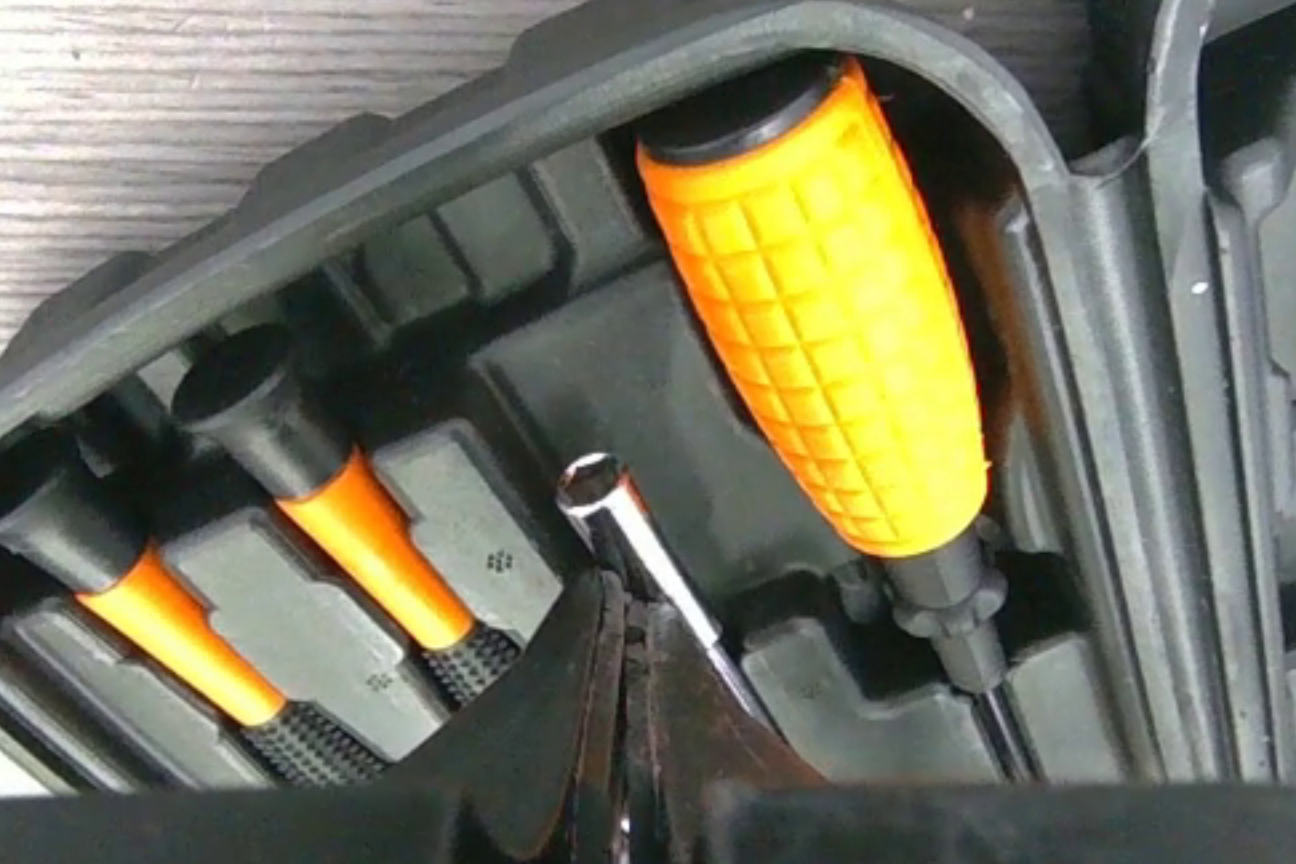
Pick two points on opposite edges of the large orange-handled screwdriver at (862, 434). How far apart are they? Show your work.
Real size ≈ 2.3 cm
Endpoints: (787, 465), (975, 388)
Size in pixels = √((975 − 787)² + (465 − 388)²) = 203 px
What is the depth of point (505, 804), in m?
0.08
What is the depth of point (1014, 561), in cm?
17.6
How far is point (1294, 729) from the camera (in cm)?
20.6
